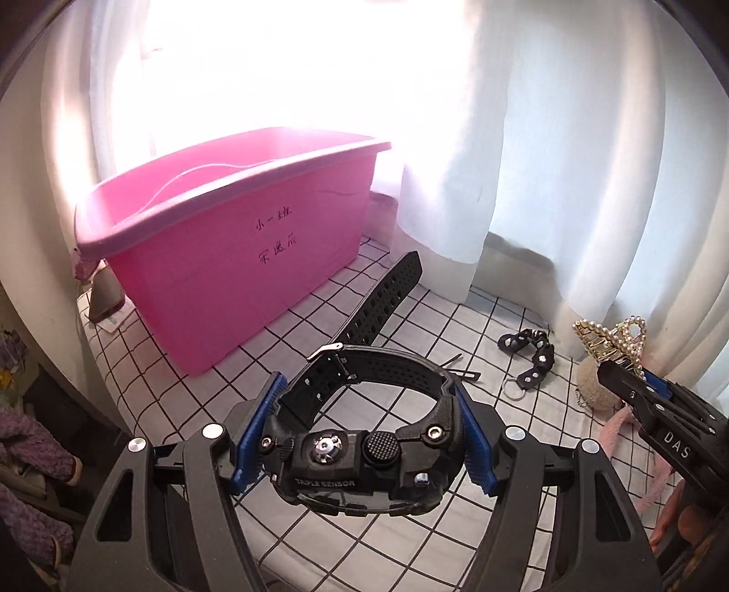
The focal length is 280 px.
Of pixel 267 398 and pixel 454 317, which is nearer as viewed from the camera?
pixel 267 398

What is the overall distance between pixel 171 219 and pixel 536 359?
1.257 ft

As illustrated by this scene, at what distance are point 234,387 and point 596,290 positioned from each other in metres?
0.418

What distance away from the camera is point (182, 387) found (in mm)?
242

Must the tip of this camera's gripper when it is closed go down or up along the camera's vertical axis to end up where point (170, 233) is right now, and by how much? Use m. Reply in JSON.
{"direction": "up", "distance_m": 0.082}

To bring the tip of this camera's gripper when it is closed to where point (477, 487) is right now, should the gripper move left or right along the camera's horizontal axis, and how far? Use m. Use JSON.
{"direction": "right", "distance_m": 0.101}

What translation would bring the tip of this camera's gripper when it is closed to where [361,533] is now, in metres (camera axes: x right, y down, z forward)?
(-0.003, 0.146, 0.037)

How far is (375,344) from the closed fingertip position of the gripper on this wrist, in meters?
0.182

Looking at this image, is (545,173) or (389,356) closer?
(389,356)

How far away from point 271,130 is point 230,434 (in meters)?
0.477

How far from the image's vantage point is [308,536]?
16.1cm

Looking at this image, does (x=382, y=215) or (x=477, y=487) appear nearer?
(x=477, y=487)

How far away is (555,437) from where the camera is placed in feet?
0.751

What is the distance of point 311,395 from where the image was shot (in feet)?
0.357

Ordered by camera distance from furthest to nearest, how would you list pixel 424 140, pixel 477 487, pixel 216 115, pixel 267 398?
1. pixel 216 115
2. pixel 424 140
3. pixel 477 487
4. pixel 267 398

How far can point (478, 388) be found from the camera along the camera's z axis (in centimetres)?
27.7

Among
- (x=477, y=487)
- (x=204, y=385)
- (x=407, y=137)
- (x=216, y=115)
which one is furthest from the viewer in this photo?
(x=216, y=115)

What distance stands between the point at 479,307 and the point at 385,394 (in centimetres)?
19.7

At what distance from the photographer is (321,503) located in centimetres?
6.8

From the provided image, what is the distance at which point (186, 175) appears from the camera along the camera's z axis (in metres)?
0.316

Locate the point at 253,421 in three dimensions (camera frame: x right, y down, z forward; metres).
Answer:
(-0.037, 0.039, 0.082)

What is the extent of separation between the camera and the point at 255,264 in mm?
241

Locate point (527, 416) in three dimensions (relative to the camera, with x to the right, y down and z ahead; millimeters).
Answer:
(177, 121, 250)

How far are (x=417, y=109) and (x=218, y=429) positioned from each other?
13.84 inches

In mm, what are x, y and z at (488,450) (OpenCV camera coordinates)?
(36, 42, 68)

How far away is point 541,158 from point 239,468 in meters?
0.405

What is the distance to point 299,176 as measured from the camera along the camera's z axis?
22.3 centimetres
